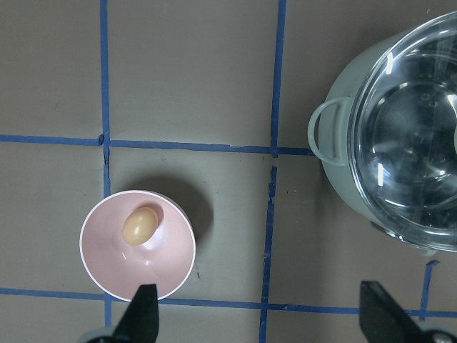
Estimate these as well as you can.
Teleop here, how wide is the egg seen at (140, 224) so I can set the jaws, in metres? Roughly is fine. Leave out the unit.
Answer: 0.06
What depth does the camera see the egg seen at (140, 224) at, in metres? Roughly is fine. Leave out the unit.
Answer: 0.45
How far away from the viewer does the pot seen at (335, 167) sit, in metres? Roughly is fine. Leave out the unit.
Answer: 0.39
